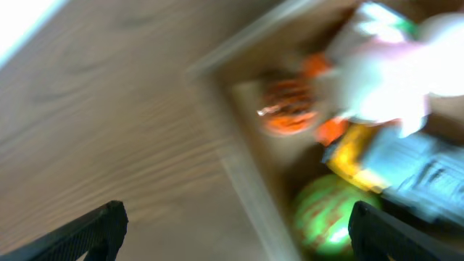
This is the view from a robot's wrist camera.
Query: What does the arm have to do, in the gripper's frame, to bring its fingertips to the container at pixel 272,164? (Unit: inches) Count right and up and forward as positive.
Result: (+1.7, -3.1, +6.0)
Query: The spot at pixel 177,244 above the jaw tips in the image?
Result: no
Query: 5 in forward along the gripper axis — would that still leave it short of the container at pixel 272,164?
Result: yes
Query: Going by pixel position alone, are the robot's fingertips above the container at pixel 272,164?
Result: no
